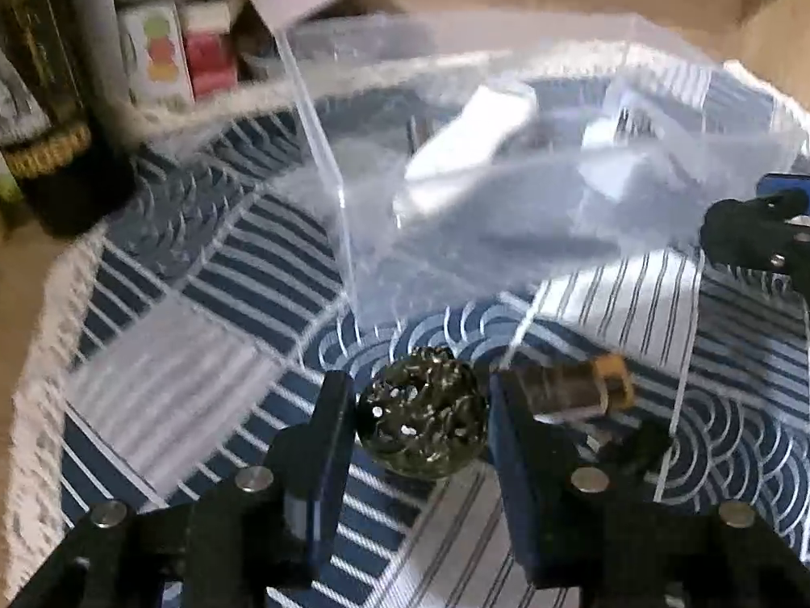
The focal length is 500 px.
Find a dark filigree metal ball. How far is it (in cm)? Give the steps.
Position in the image: (421, 415)
Edge pixels: (380, 462), (473, 369)
Size in the image = √((473 − 380)² + (462 − 369)²) = 132 px
Physical size ≈ 3.4 cm
Depth = focal length × physical size / size in the image = 500 × 3.4 / 132 = 12.9 cm
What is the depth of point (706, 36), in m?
0.45
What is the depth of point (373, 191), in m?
0.14
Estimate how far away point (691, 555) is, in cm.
5.9
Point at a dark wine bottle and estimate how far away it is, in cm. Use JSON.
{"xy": [22, 105], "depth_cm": 17.1}
